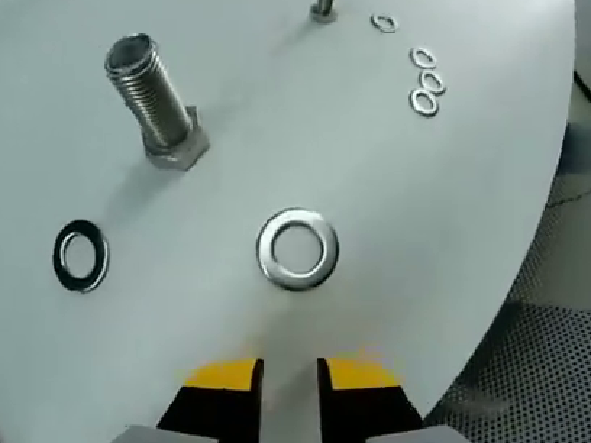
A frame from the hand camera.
Would a 50mm slot accommodate the large shiny washer at (284, 277) widthwise? yes
